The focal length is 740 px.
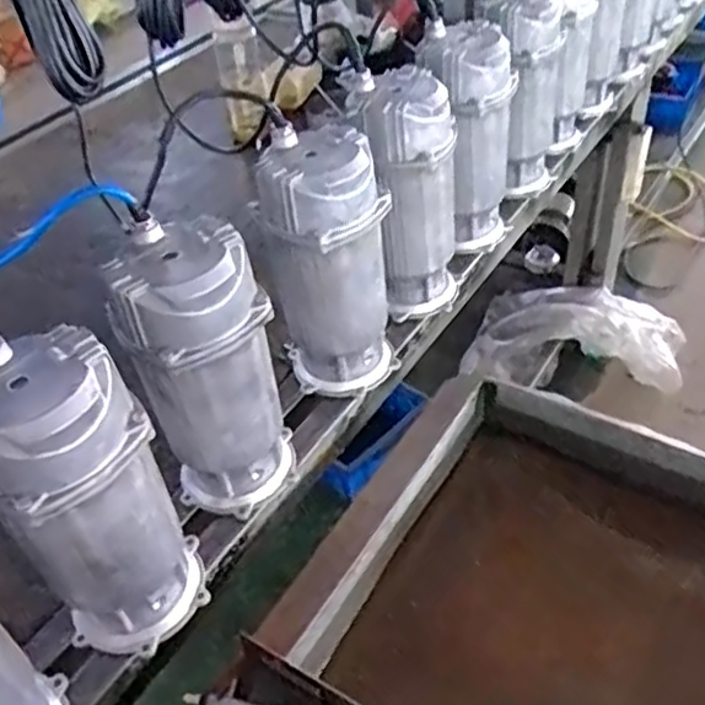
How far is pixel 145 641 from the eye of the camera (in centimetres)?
69.0

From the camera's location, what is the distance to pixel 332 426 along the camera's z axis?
2.878ft

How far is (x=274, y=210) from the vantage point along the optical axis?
30.29 inches

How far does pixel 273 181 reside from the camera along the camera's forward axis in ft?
2.438

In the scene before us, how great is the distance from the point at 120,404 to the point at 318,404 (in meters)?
0.369

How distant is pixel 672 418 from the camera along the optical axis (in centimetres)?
187.1

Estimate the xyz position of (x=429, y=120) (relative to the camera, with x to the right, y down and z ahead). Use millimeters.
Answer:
(86, -260, 833)

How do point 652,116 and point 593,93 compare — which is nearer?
point 593,93

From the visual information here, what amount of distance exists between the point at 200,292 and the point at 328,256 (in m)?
0.192

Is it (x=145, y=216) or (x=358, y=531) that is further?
(x=358, y=531)

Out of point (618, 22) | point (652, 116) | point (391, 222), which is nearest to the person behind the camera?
point (391, 222)

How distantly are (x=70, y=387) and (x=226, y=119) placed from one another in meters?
1.039

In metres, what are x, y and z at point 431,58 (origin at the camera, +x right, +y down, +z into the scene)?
(0.100, -0.372, 0.938)

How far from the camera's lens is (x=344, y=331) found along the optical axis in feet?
2.759

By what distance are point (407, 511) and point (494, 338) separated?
1.234m

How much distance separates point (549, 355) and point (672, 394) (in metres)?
0.327

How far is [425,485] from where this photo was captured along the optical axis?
859 mm

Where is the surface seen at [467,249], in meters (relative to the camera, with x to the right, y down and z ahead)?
(0.170, -0.151, 1.095)

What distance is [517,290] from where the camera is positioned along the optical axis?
2042 mm

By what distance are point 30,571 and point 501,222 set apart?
0.796 meters

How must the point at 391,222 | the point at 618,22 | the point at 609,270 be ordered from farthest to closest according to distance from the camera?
the point at 609,270 → the point at 618,22 → the point at 391,222

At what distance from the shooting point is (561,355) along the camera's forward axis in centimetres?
195.2

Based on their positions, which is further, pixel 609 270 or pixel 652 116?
pixel 652 116
